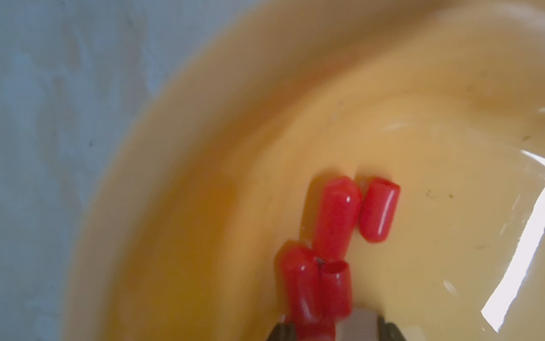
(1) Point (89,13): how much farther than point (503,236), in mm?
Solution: 22mm
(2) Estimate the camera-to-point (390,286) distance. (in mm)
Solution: 87mm
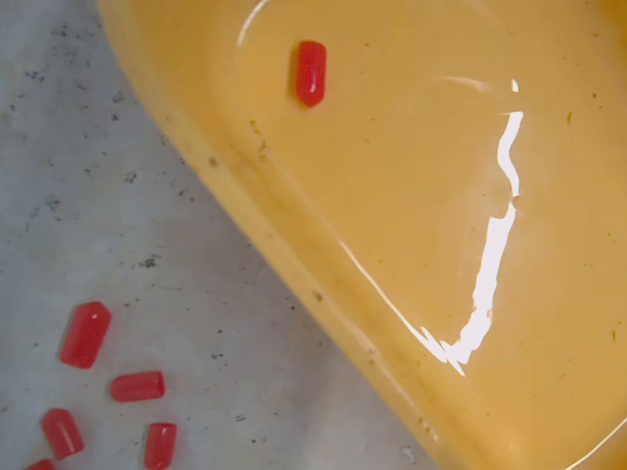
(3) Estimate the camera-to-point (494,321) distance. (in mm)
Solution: 190mm
